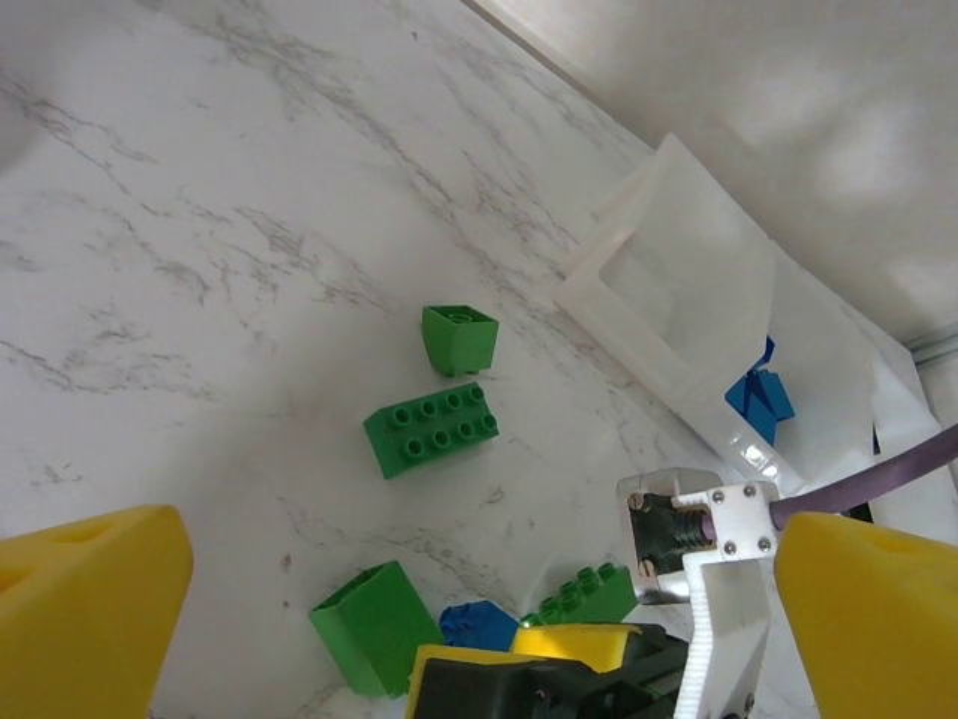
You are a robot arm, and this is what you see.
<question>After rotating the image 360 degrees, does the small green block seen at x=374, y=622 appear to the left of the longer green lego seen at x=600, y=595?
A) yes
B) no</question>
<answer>A</answer>
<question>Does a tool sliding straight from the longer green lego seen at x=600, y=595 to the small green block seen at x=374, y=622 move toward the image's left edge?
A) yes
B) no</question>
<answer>A</answer>
